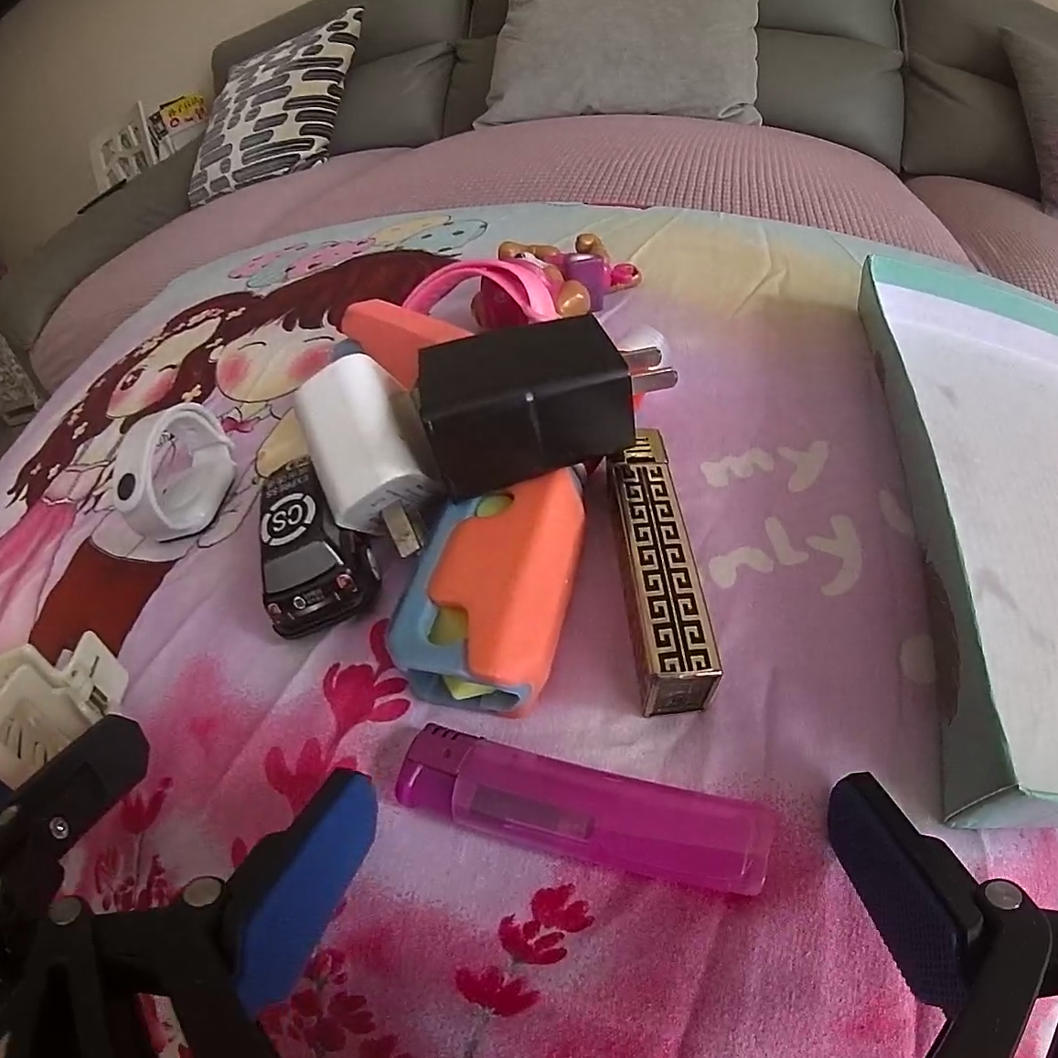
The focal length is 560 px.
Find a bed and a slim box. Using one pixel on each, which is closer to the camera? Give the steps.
Bed: at (771, 973), depth ≈ 9.1 cm
Slim box: at (670, 580), depth ≈ 12.7 cm
Comparison: 9.1 < 12.7
Closer: bed
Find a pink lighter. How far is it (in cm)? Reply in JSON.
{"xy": [588, 813], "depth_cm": 10.8}
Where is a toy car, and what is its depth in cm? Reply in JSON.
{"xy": [314, 552], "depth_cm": 13.0}
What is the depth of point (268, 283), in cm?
28.1
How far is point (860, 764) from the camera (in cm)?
11.6
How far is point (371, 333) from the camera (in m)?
0.17
